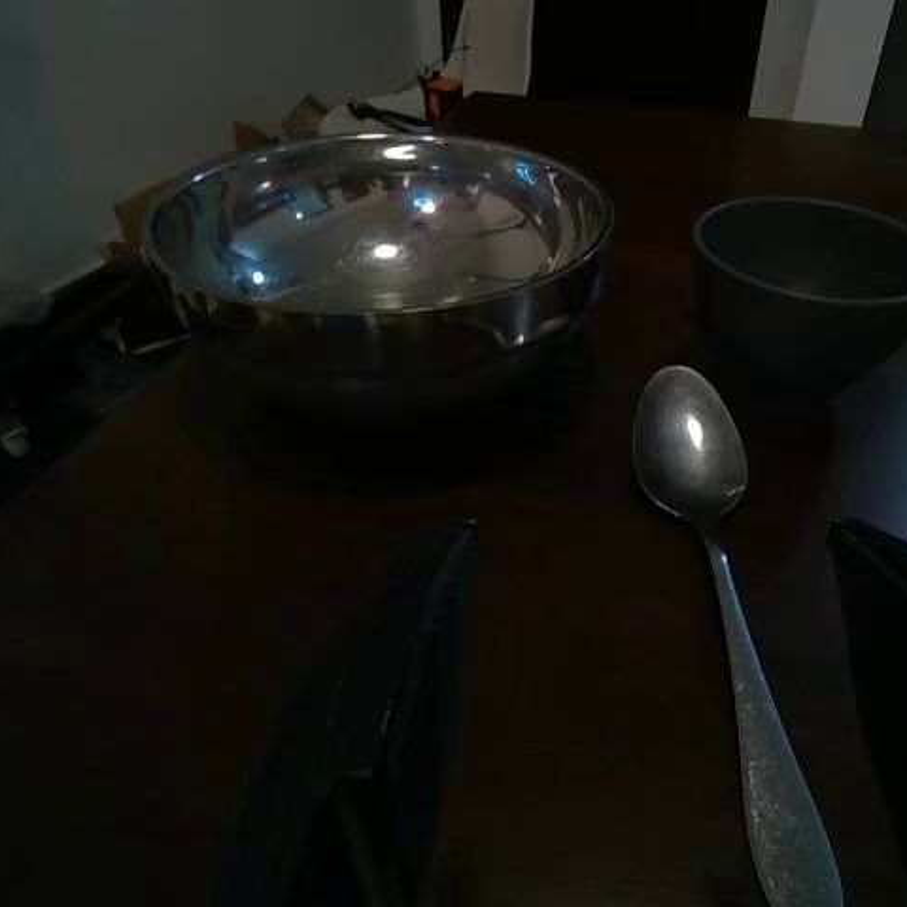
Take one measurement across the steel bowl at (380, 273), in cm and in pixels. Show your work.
Real span ≈ 14.0 cm
Edges: (159, 273), (599, 273)
Span in the image = 599 - 159 = 440 px
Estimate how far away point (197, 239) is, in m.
0.291
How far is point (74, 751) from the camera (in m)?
0.182
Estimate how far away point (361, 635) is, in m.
0.080
